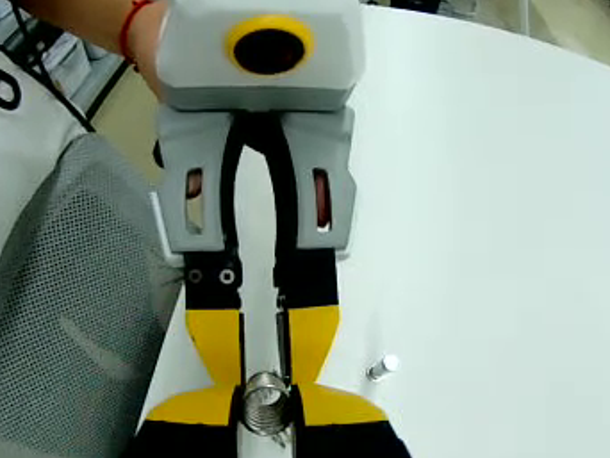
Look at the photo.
camera depth of point (298, 193) - 14.8 centimetres
camera range to point (125, 95) - 162.0 centimetres
camera distance point (175, 278) minus point (282, 13) - 29.1 centimetres
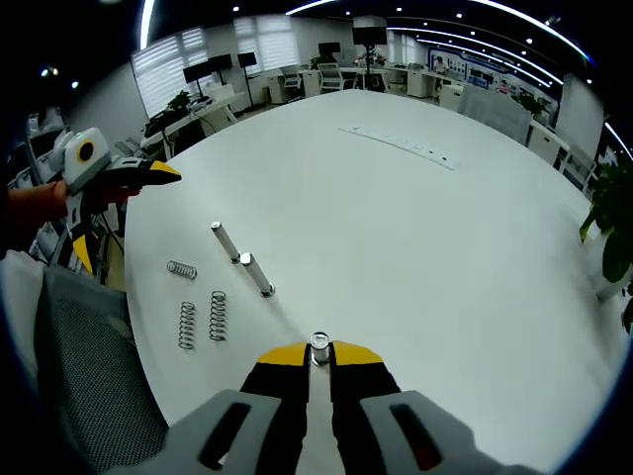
camera depth of point (397, 88) - 448.0 centimetres
camera range to point (449, 348) - 14.7 centimetres
camera distance point (256, 76) minus point (464, 180) - 310.6 centimetres
